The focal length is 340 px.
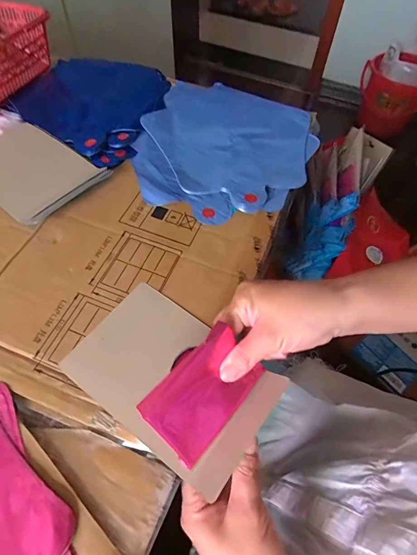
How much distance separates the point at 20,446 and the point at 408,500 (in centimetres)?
29.2

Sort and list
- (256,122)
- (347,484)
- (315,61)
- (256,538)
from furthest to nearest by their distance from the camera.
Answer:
(315,61) → (256,122) → (347,484) → (256,538)

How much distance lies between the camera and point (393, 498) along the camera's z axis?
0.255 metres

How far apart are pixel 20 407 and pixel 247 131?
0.436 metres

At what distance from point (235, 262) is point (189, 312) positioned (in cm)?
7.8

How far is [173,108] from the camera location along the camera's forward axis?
0.515m

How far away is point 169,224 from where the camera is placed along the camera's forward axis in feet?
1.317

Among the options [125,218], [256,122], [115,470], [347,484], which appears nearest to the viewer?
[115,470]

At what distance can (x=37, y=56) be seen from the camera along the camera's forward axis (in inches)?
21.79

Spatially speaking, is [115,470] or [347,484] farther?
[347,484]

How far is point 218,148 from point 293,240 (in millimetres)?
242

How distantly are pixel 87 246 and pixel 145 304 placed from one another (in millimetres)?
100

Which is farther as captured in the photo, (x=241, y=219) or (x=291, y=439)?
(x=291, y=439)

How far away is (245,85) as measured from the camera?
81.02 inches

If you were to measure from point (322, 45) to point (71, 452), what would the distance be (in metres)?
2.419

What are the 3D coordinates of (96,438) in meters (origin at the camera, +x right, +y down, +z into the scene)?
(-0.092, 0.133, 0.281)

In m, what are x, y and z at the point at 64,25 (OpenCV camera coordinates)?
(-0.326, -0.570, 0.771)

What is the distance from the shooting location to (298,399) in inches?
18.91

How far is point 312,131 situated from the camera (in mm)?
502

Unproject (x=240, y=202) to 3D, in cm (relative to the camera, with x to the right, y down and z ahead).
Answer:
(3.8, -9.1, 41.1)

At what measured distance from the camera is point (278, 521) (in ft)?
1.117

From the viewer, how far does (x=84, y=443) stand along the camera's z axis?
0.914 feet

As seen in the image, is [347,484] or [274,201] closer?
[347,484]
